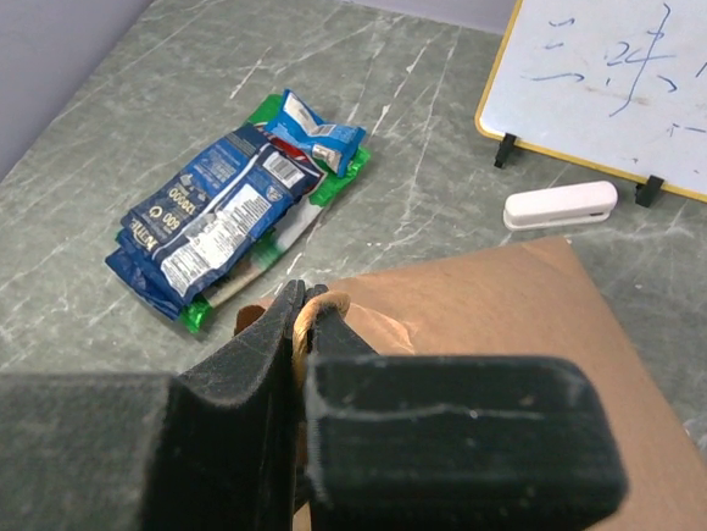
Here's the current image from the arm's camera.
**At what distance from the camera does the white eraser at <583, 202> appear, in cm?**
47.2 centimeters

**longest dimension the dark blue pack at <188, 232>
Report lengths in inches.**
8.4 inches

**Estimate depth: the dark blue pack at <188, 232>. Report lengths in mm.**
554 millimeters

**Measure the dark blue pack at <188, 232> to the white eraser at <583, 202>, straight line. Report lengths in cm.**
42.3 centimeters

